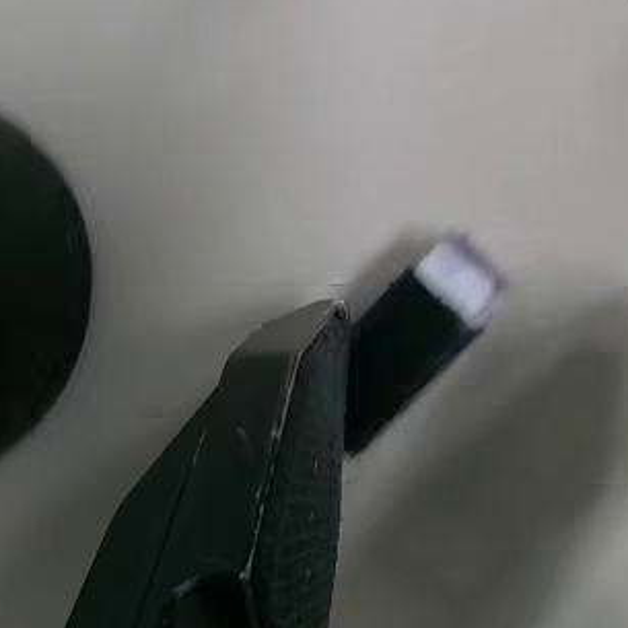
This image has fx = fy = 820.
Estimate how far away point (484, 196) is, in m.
0.113
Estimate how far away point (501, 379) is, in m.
0.109
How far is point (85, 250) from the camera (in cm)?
12.4
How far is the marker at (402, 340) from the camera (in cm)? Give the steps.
Actual size ≈ 1.4 cm
Edge pixels: (368, 307), (437, 375)
Apparent size = √((437 - 368)² + (375 - 307)²) = 97 px
Depth = focal length · actual size / apparent size = 820 · 1.4 / 97 = 11.8 cm
